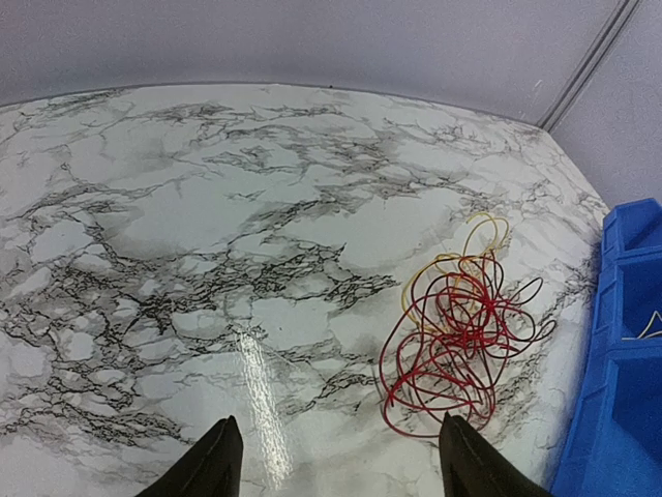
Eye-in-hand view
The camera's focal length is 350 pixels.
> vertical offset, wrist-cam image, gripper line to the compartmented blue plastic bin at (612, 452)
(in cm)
down by 19.5
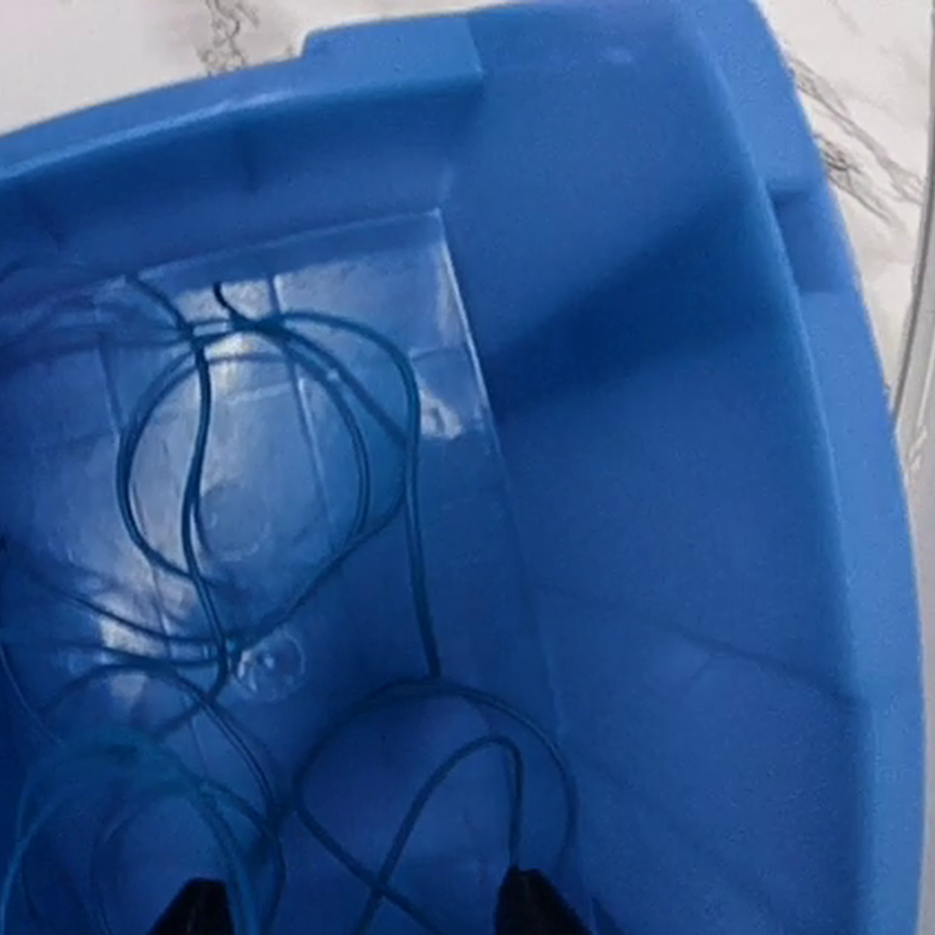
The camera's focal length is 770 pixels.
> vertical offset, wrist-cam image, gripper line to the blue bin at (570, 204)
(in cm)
up by 8.5
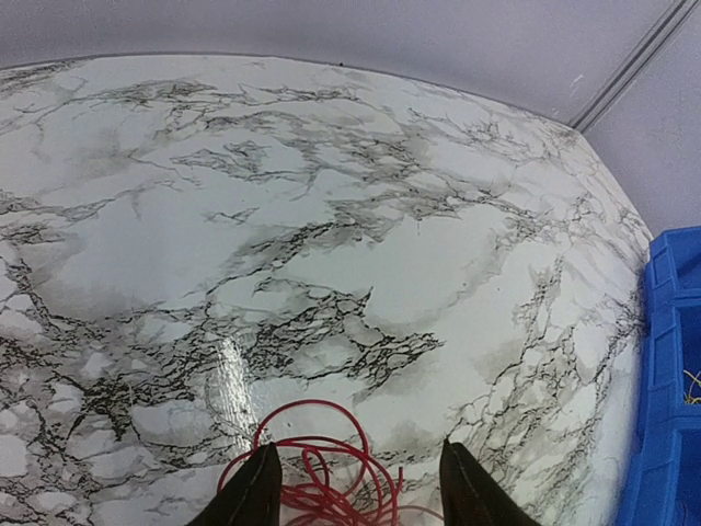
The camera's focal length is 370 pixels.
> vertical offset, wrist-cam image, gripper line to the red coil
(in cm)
down by 8.1
